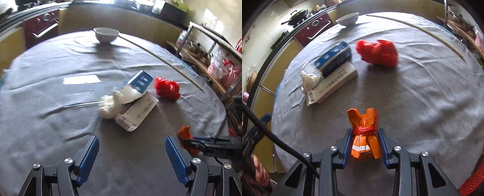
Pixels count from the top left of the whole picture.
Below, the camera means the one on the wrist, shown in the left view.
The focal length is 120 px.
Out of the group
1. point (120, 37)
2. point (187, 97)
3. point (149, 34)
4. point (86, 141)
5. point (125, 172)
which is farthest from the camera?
point (149, 34)

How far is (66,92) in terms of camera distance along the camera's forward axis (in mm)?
253

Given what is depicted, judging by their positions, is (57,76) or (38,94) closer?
(38,94)

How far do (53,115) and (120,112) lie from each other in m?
0.14

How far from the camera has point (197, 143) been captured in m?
0.18

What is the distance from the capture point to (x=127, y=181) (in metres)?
0.15

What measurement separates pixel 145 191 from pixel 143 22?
163.1 centimetres

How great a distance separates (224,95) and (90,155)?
85.0 centimetres

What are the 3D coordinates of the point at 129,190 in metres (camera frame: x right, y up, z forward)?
(0.010, -0.147, 0.143)

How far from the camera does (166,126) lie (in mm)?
249

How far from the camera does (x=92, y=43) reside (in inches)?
18.47

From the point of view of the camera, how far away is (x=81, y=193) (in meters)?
0.12

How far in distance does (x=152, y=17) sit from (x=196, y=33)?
677mm

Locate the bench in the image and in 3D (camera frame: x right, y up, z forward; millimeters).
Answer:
(55,110), at (-137, -23, 215)

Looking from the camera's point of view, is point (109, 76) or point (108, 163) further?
point (109, 76)

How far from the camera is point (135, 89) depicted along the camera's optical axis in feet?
0.76

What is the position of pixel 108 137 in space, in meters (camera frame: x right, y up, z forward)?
(-0.025, -0.071, 0.204)

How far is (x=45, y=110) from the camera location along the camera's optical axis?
8.16 inches
